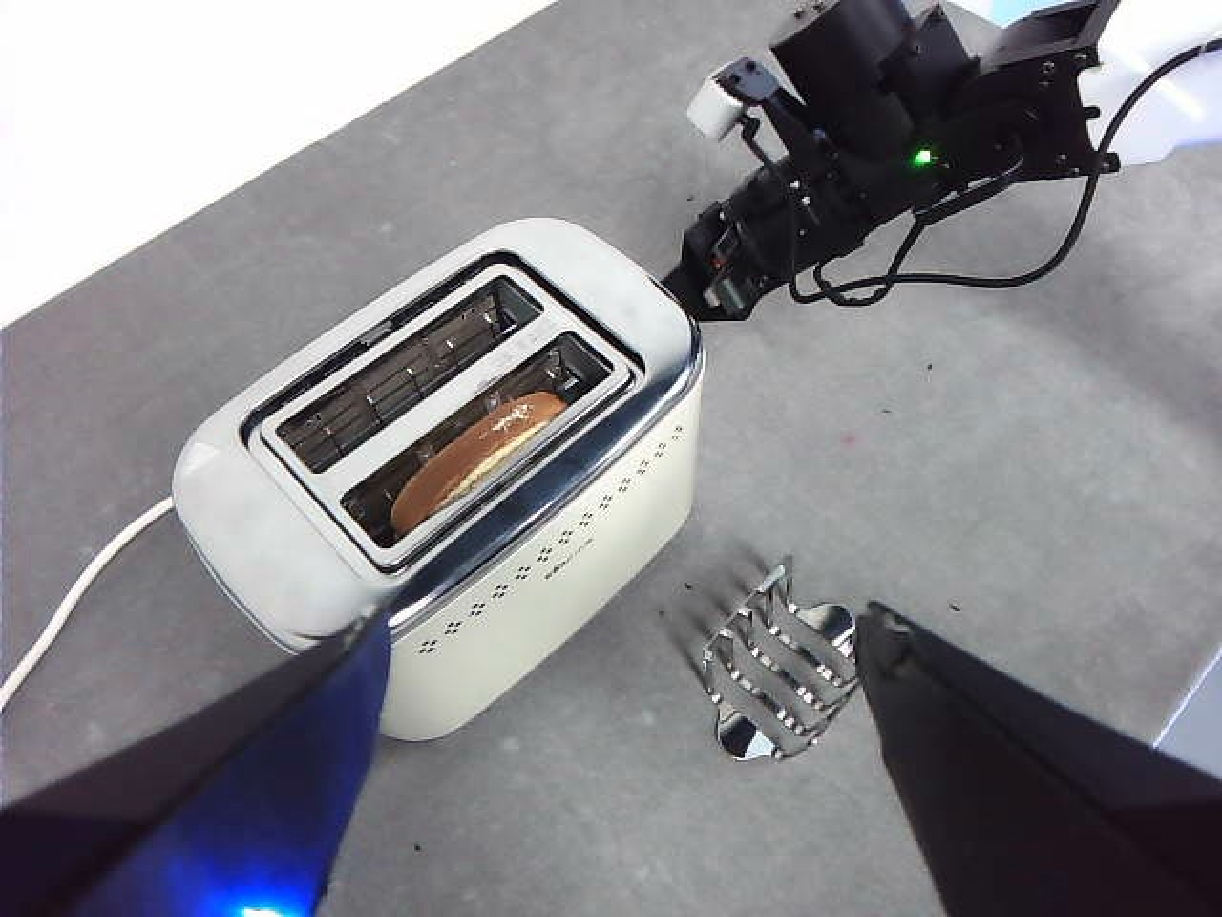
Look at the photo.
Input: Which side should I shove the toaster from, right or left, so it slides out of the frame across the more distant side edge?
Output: left
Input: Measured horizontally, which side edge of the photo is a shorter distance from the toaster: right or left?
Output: left
